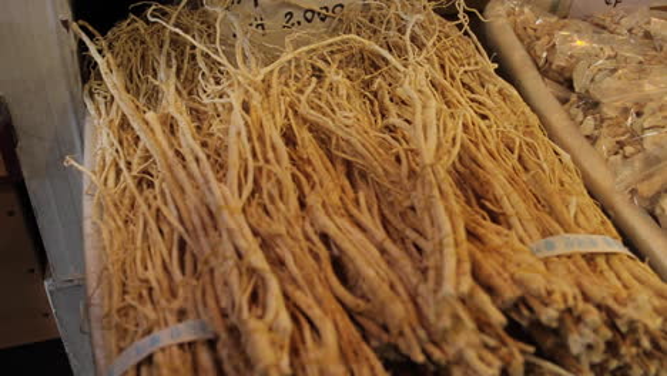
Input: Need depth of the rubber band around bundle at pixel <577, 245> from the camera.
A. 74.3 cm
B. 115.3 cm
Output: A
